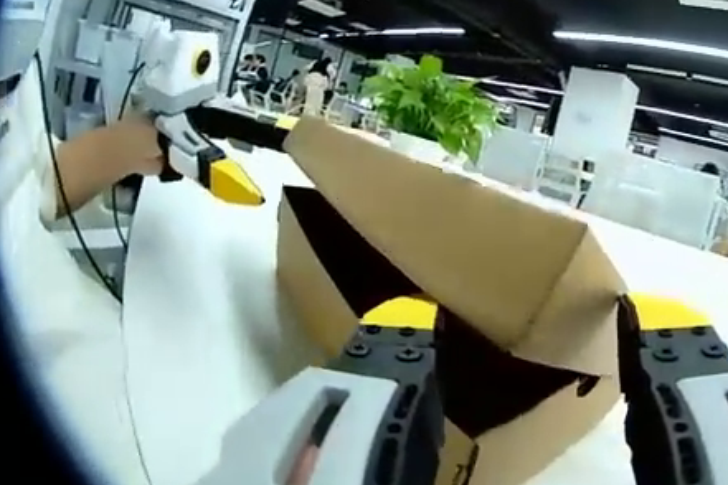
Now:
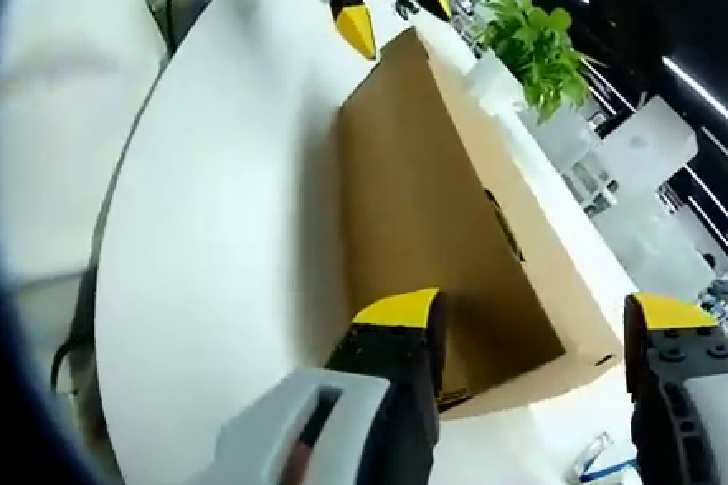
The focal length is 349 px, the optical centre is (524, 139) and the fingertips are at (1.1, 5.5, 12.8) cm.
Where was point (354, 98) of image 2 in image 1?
[280, 252]
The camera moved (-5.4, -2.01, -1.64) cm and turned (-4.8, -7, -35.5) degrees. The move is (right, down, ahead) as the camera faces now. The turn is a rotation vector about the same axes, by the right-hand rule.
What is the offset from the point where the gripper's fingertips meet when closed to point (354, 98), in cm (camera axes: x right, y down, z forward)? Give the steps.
Same point in image 1: (280, 252)
Lens distortion: too large to triangulate
Estimated depth ≈ 29.6 cm
Right of the camera ≈ -15.9 cm
Down from the camera ≈ -3.9 cm
From the fingertips = (right, down, depth) - fingertips = (-15.9, -3.9, 29.6) - (1.1, 5.5, 12.8) = (-17.0, -9.4, 16.8) cm
If I closed now, would that point be between the fingertips? no
